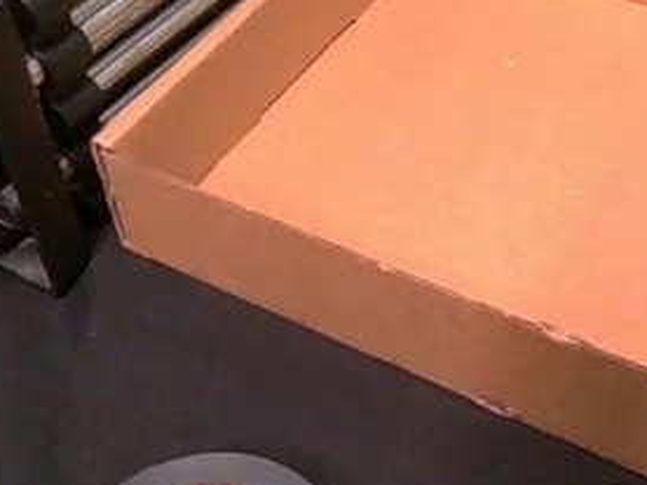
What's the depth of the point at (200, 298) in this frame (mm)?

That's 257 mm.

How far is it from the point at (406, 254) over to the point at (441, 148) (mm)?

~47 mm

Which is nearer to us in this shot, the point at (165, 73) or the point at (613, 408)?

The point at (613, 408), it seems.

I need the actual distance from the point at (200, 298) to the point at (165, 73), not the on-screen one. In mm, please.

Close to 63 mm.

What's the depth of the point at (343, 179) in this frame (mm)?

Roughly 287 mm.

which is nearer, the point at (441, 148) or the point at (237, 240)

The point at (237, 240) is in front.

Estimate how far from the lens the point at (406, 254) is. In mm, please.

265 mm.

